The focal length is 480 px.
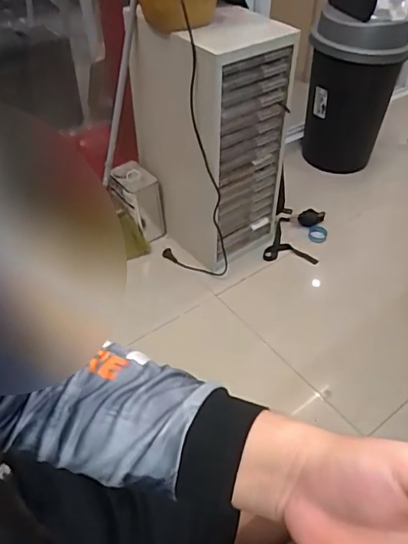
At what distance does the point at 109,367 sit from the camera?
382mm

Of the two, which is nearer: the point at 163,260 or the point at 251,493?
the point at 251,493

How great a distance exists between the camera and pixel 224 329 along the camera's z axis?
1.582 meters

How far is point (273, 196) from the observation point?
157.9cm

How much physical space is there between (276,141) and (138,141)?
1.700ft

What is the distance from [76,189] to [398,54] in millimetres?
1219

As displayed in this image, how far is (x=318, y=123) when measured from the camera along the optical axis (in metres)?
2.017

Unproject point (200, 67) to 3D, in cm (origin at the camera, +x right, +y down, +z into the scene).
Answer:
(-0.8, -52.1, 123.1)

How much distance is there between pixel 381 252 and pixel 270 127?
25.31 inches

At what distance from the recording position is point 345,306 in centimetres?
159.6

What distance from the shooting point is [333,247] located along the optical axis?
1730mm

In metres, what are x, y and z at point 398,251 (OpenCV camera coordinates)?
(0.700, -0.073, 1.705)

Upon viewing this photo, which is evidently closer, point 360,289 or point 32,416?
point 32,416

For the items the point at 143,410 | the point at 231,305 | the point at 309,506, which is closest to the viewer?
the point at 309,506

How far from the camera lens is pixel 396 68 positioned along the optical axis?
168.5cm

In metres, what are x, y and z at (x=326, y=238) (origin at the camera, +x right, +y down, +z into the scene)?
(0.445, -0.124, 1.731)

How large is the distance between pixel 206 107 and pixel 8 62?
707mm

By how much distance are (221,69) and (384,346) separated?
0.959 metres

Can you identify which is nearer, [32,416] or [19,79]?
[32,416]

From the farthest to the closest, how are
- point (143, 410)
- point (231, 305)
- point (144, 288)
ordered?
point (144, 288) > point (231, 305) > point (143, 410)

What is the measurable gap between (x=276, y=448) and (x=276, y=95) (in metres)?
1.205

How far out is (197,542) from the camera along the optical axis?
531mm

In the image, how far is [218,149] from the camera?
1343mm
